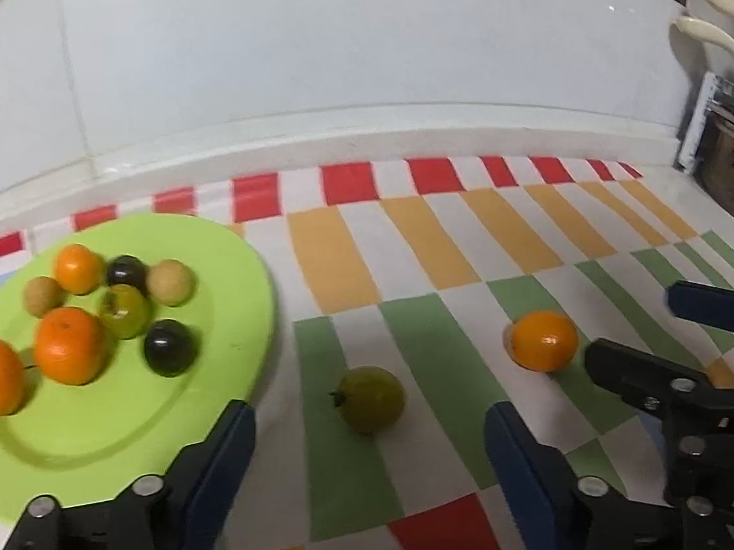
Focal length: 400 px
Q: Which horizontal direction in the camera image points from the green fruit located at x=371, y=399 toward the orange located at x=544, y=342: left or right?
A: right
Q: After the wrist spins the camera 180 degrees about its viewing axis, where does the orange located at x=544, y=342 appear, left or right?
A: left
